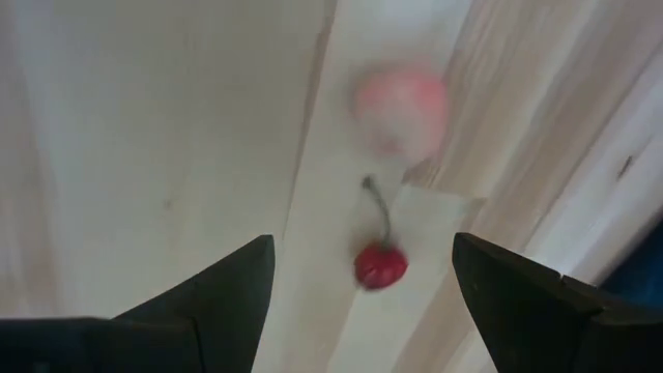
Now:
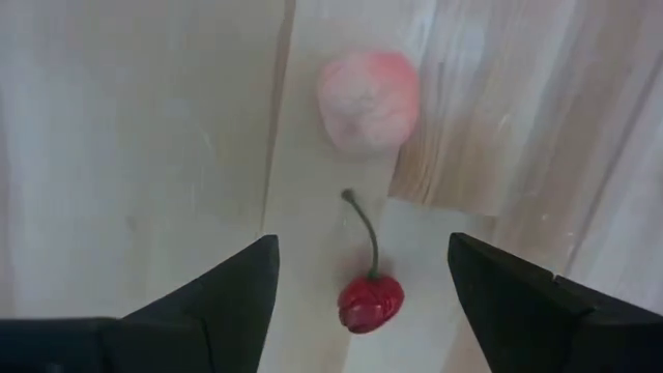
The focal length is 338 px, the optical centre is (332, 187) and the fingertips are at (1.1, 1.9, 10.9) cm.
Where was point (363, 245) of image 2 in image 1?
[377, 220]
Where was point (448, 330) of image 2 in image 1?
[436, 280]
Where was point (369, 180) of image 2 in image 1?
[387, 172]
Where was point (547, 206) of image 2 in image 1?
[525, 190]
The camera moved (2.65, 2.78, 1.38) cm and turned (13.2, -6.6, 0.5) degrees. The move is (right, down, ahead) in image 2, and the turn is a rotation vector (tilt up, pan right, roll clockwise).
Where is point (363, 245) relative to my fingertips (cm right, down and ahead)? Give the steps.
In image 1: (377, 220)
Lens distortion: small
Corrected for the turn = (377, 220) rotated by (-13.2, 6.6, -0.5) degrees = (422, 303)
Disparity in x = 422 − 363 = 59 px
Pixels from centre = 422 − 332 = 90 px
Depth = (focal length × move right − pixels from centre × move ahead) ÷ disparity = (338 × 2.65 − 90 × 1.38) ÷ 59 = (895.7 − 124.2) ÷ 59 = 771.5 ÷ 59 = 13.1 cm
Right of the camera = (x − centre x) × depth ÷ focal length = (363 − 332) × 13.1 ÷ 338 = 1.2 cm
Down from the camera = (y − centre y) × depth ÷ focal length = (245 − 187) × 13.1 ÷ 338 = 2.2 cm
Offset = (right, down, depth) − fingertips = (1.2, 2.2, 13.1) − (1.1, 1.9, 10.9) = (0.1, 0.3, 2.2) cm
Would closing now pinch that exact spot? no
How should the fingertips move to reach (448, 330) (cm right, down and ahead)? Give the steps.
In image 1: (436, 280)
Lens distortion: small
Corrected for the turn = (436, 280) rotated by (-13.2, 6.6, -0.5) degrees = (495, 377)
Disparity in x = 495 − 448 = 47 px
Pixels from centre = 495 − 332 = 163 px
Depth = (focal length × move right − pixels from centre × move ahead) ÷ disparity = (338 × 2.65 − 163 × 1.38) ÷ 47 = (895.7 − 224.94) ÷ 47 = 670.76 ÷ 47 = 14.3 cm
Right of the camera = (x − centre x) × depth ÷ focal length = (448 − 332) × 14.3 ÷ 338 = 4.9 cm
Down from the camera = (y − centre y) × depth ÷ focal length = (330 − 187) × 14.3 ÷ 338 = 6.1 cm
Offset = (right, down, depth) − fingertips = (4.9, 6.1, 14.3) − (1.1, 1.9, 10.9) = (3.8, 4.2, 3.4) cm
Would closing now pinch that exact spot? no
